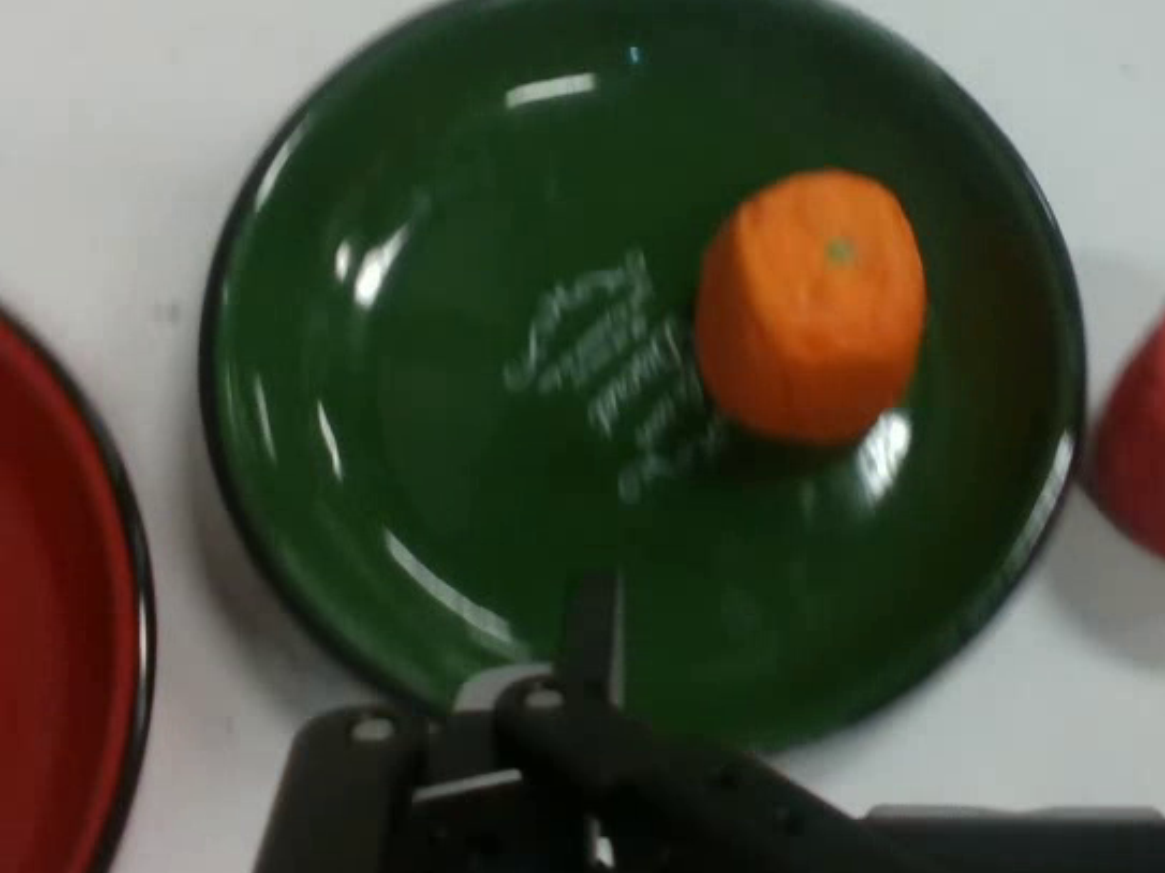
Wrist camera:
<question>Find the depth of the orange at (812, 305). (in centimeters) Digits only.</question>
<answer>31</answer>
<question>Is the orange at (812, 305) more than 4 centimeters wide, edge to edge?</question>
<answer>Yes</answer>
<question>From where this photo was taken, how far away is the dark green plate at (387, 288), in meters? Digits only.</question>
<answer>0.35</answer>
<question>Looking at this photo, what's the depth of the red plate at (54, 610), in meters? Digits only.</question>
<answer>0.31</answer>
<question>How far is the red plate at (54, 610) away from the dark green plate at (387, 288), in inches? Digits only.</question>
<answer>4</answer>
